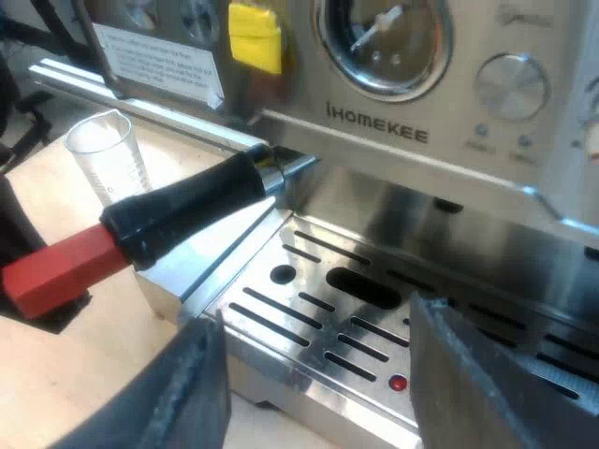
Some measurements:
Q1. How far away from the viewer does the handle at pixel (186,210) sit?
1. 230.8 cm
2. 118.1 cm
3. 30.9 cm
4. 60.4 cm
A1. 3

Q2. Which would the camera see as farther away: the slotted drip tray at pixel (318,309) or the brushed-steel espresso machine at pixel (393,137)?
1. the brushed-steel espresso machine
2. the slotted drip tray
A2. 2

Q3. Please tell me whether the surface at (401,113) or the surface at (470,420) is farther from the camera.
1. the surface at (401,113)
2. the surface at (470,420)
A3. 1

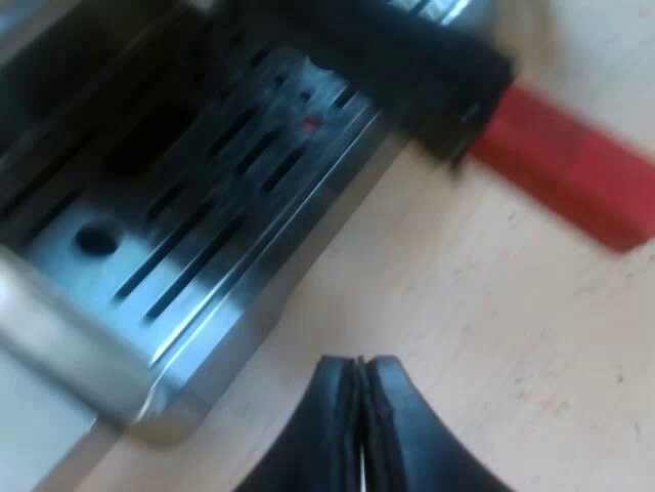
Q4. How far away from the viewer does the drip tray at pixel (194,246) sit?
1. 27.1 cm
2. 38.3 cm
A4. 1

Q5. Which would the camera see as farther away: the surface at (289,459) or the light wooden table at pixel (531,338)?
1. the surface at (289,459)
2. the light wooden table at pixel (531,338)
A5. 2

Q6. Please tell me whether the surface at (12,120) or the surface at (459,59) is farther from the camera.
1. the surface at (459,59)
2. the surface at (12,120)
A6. 2

